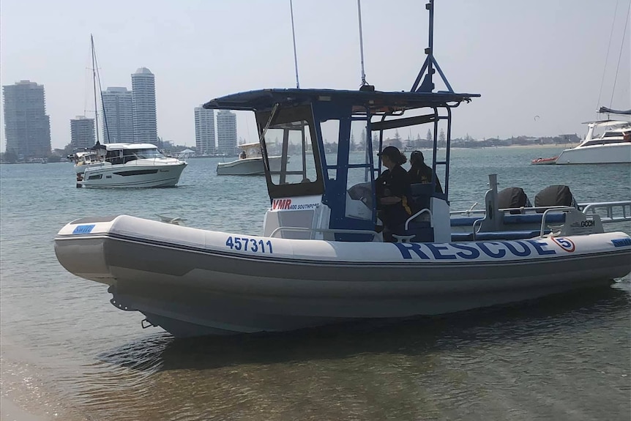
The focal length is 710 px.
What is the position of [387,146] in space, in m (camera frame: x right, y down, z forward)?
(0.83, -0.74, 8.16)

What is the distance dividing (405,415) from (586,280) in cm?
416

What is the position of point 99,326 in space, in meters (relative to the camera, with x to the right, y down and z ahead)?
(-2.58, 1.39, 8.52)

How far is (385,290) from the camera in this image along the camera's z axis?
7.16m

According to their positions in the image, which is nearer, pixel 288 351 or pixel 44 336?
pixel 288 351

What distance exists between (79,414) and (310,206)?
3.06 meters

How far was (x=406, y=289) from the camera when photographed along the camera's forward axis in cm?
727

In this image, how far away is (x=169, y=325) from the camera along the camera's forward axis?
23.1ft

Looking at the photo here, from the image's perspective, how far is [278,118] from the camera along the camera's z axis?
750 cm

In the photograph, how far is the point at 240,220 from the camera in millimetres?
21453

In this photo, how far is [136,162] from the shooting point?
40.1 m

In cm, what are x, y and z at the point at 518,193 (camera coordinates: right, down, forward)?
(288, -24, 1012)

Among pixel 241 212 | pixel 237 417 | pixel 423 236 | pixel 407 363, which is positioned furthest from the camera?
pixel 241 212

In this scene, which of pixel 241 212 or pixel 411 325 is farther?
pixel 241 212

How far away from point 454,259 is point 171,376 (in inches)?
121

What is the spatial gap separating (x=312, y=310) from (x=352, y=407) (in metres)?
1.68

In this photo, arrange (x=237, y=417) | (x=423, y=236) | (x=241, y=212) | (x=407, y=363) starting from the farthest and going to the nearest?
(x=241, y=212) > (x=423, y=236) > (x=407, y=363) > (x=237, y=417)

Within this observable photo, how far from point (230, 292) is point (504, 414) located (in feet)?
8.78

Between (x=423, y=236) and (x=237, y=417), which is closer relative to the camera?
(x=237, y=417)

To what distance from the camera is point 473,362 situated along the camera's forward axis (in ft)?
21.6

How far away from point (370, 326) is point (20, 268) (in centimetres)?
806

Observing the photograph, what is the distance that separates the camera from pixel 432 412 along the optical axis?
5441 millimetres

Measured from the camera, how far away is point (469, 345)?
706 centimetres
